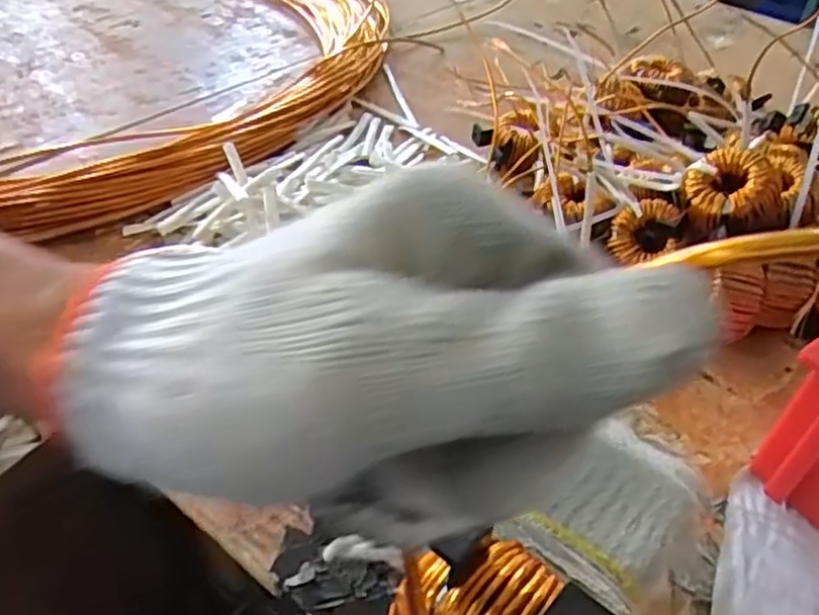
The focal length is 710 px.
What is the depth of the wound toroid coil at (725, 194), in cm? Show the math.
Opposite edges: (682, 188), (780, 188)
Real size ~ 7.9 cm
Size in pixels = 780 - 682 = 98 px
Depth = focal length * real size / size in pixels = 710 * 7.9 / 98 = 57.2 cm
